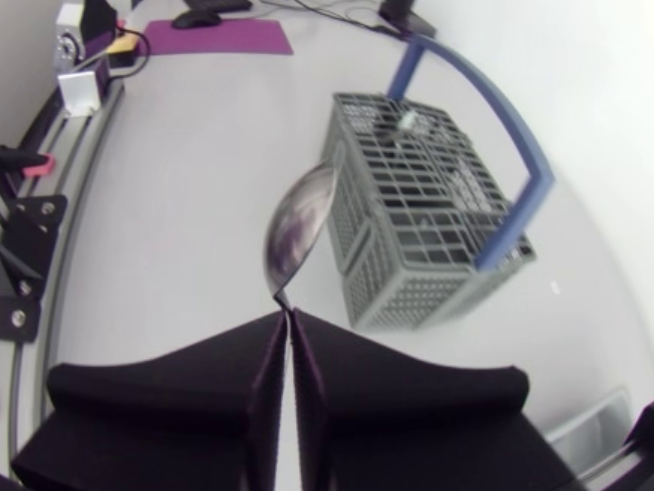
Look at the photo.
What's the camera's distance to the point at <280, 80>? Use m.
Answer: It's 0.564 m away.
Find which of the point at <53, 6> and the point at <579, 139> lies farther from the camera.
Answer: I'd go with the point at <53, 6>.
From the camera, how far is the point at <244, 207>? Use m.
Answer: 0.373 m.
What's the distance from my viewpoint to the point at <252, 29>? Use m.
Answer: Estimated at 0.698 m.
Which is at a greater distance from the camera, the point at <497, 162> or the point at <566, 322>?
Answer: The point at <497, 162> is the farther one.
